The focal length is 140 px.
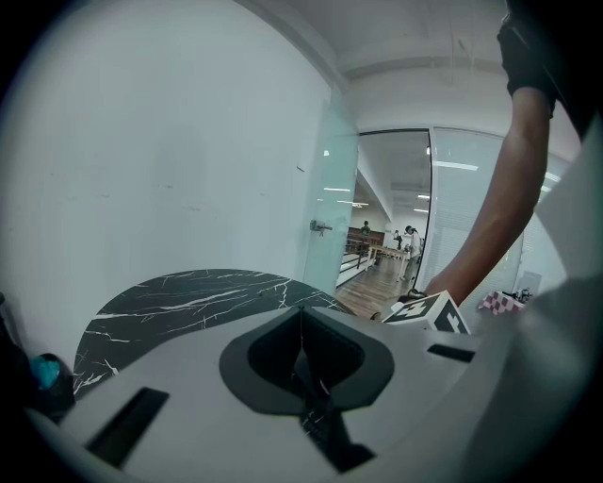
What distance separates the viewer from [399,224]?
3673 mm

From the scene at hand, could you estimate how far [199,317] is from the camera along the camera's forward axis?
308 mm

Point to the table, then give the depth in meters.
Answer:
(187, 300), 0.357 meters

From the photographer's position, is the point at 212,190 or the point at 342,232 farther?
the point at 342,232

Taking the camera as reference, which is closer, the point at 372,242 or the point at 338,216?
the point at 338,216

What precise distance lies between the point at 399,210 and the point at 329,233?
3.594m

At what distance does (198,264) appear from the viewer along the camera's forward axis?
0.587m

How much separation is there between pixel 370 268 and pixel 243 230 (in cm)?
403.1

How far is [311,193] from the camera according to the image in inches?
43.75

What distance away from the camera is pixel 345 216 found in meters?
1.628

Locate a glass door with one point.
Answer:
[330, 188]

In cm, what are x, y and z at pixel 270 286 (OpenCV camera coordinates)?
(-12.4, 20.0, 58.8)

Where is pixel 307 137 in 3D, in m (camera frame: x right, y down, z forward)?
(0.060, -0.789, 0.958)

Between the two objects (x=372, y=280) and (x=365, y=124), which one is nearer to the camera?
(x=365, y=124)

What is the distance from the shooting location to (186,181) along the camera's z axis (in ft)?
1.606

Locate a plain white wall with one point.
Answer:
(170, 141)

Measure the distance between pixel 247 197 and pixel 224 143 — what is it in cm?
29.9

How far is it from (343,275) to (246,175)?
275.3cm

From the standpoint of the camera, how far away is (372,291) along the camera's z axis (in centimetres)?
245.1

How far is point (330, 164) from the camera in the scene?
4.006ft
